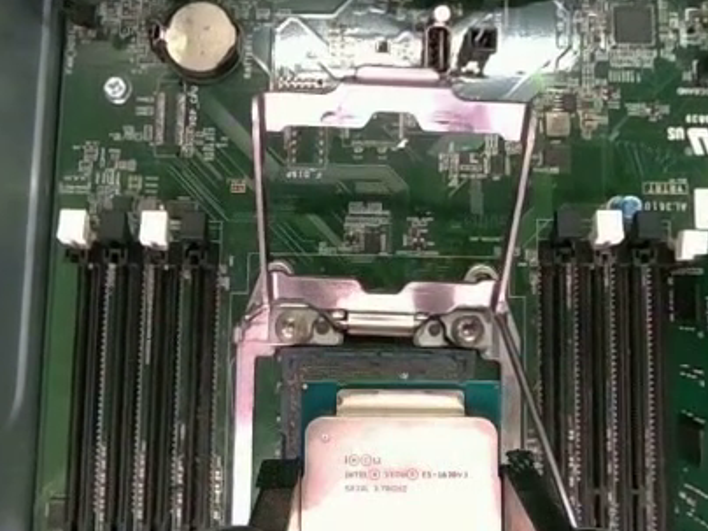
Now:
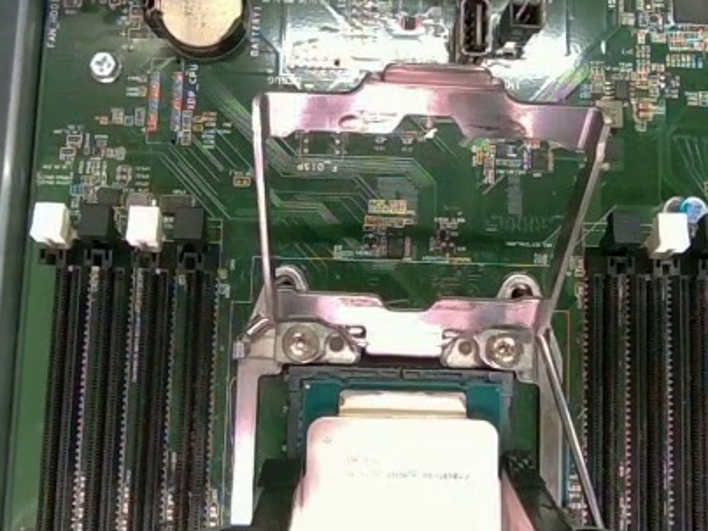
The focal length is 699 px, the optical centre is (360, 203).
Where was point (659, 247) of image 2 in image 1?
[598, 240]
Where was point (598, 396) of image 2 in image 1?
[550, 370]
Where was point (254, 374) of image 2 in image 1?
[251, 355]
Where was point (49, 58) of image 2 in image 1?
[68, 83]
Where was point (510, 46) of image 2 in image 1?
[472, 65]
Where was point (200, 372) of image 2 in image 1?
[204, 354]
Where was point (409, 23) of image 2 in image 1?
[382, 47]
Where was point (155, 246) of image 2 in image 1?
[163, 245]
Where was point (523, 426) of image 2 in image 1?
[487, 399]
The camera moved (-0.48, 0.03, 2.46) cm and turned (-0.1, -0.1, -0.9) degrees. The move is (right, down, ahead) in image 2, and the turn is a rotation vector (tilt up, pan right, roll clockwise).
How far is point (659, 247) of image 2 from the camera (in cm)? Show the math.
Match in image 1: (598, 240)
Lens distortion: small
Corrected for the turn = (598, 240) rotated by (0.1, 0.1, 0.9) degrees = (599, 243)
Disparity in x = 599 − 659 = -60 px
Pixels from centre = 599 − 360 = 239 px
Depth = (focal length × move right − pixels from centre × move ahead) ÷ disparity = (699 × (-0.48) − 239 × 2.46) ÷ (-60) = (-335.52 − 587.94) ÷ (-60) = -923.46 ÷ (-60) = 15.4 cm
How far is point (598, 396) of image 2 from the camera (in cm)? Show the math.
Match in image 1: (550, 370)
Lens distortion: small
Corrected for the turn = (550, 370) rotated by (0.1, 0.1, 0.9) degrees = (549, 372)
Disparity in x = 549 − 598 = -49 px
Pixels from centre = 549 − 360 = 189 px
Depth = (focal length × move right − pixels from centre × move ahead) ÷ disparity = (699 × (-0.48) − 189 × 2.46) ÷ (-49) = (-335.52 − 464.94) ÷ (-49) = -800.46 ÷ (-49) = 16.3 cm
